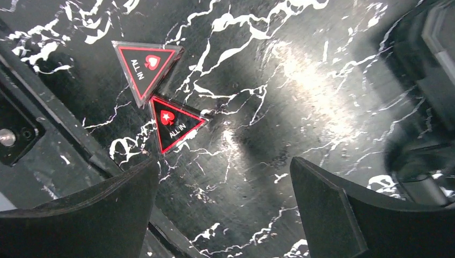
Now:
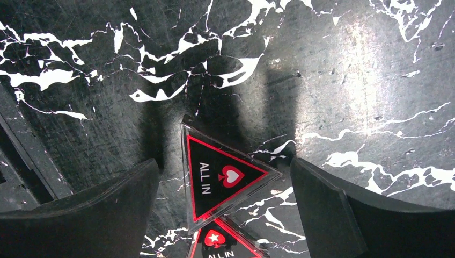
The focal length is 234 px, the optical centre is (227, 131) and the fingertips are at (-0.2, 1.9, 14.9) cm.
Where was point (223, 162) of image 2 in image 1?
[144, 55]
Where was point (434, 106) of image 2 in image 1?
out of view
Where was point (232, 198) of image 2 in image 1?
[159, 76]
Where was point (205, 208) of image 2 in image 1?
[145, 88]
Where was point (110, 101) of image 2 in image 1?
[78, 50]
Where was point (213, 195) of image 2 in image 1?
[146, 78]
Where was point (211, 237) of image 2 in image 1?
[164, 117]
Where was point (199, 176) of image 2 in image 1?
[133, 69]
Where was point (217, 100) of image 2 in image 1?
[129, 21]
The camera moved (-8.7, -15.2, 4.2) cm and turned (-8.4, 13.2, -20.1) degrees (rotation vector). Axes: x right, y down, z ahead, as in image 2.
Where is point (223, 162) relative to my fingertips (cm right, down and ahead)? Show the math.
Match in image 1: (144, 55)
Lens distortion: small
Without the rotation = (144, 55) rotated by (8.4, -13.2, 20.1) degrees = (114, -35)
Disparity in y = -35 - 162 = -197 px
Pixels from centre = -35 - 131 = -166 px
Depth = (focal length × move down - pixels from centre × move ahead) / disparity = (234 × (-15.2) - (-166) × 4.2) / (-197) = (-3556.8 - (-697.2)) / (-197) = -2859.6 / (-197) = 14.5 cm
Right of the camera = (x - centre x) × depth / focal length = (223 - 227) × 14.5 / 234 = -0.2 cm
Down from the camera = (y - centre y) × depth / focal length = (162 - 131) × 14.5 / 234 = 1.9 cm
Offset = (right, down, depth) - fingertips = (-0.2, 1.9, 14.5) - (-0.2, 1.9, 14.9) = (0.0, 0.0, -0.4) cm
Between the fingers? yes
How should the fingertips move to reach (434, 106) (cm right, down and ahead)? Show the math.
Match in image 1: out of view, so can't triangulate
Depth ≈ 14.1 cm
Right of the camera ≈ 12.7 cm
Down from the camera ≈ -1.5 cm
Offset = (right, down, depth) - fingertips = (12.7, -1.5, 14.1) - (-0.2, 1.9, 14.9) = (12.9, -3.4, -0.8) cm
Between the fingers? no
